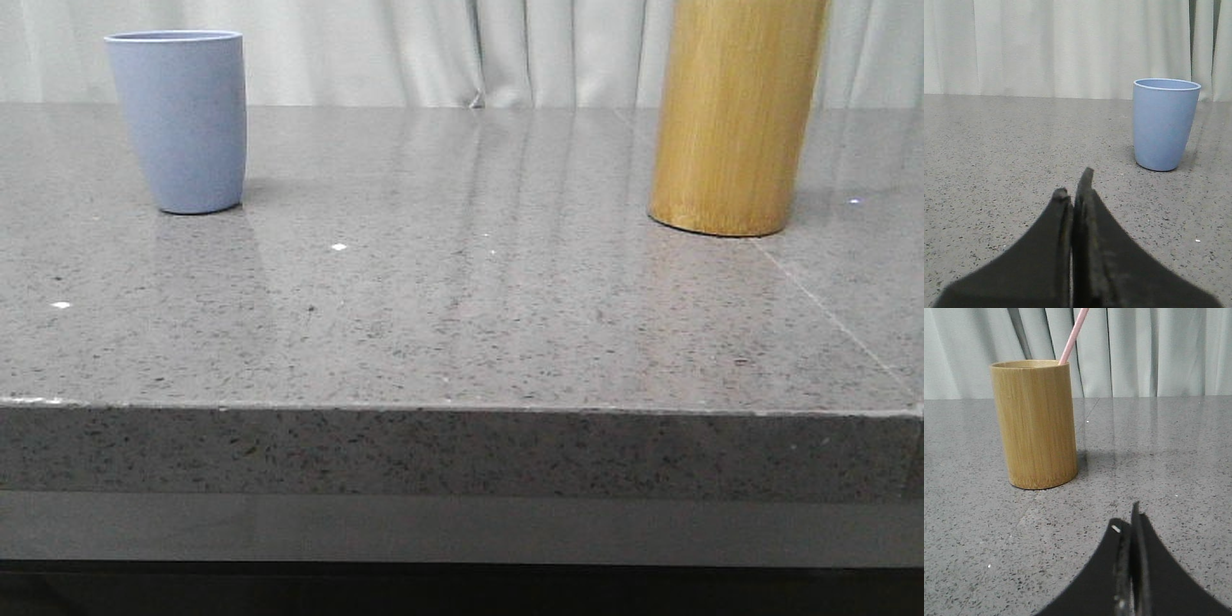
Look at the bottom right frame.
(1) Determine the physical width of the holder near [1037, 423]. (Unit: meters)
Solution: roughly 0.076 meters
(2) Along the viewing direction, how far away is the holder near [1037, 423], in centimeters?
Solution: roughly 32.1 centimeters
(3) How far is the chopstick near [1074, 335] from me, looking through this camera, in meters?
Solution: roughly 0.330 meters
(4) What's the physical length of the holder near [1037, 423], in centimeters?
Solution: roughly 15.1 centimeters
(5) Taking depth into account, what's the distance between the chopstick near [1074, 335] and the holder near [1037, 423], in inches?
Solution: roughly 3.9 inches
